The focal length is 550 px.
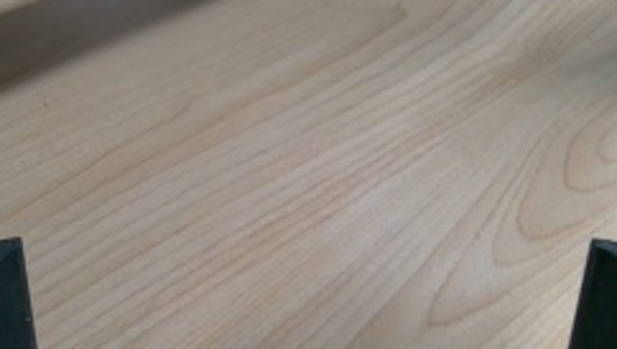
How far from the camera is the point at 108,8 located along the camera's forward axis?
0.352m

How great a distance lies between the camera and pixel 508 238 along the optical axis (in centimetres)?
21.9

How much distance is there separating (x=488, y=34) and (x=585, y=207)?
0.144m

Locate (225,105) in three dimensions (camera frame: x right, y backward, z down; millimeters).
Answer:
(-42, -275, -34)

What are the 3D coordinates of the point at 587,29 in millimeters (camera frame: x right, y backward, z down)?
(162, -354, -84)

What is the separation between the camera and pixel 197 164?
24.1cm

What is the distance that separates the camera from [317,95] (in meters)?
0.286

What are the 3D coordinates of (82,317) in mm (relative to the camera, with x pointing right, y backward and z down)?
(-77, -178, 49)

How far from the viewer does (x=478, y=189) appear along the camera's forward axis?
239mm

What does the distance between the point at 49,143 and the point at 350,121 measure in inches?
5.58

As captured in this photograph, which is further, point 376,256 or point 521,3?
point 521,3

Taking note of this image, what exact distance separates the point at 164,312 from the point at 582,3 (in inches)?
13.08

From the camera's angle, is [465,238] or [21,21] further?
[21,21]

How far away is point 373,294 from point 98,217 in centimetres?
11.1

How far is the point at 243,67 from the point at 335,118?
0.213 feet

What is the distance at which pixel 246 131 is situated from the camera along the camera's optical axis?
260mm

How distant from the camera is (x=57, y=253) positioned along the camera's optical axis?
0.199 metres

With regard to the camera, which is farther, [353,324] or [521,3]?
[521,3]

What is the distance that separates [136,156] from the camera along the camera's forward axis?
9.55 inches

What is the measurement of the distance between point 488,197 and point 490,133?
45mm

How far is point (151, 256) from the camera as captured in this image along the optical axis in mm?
200
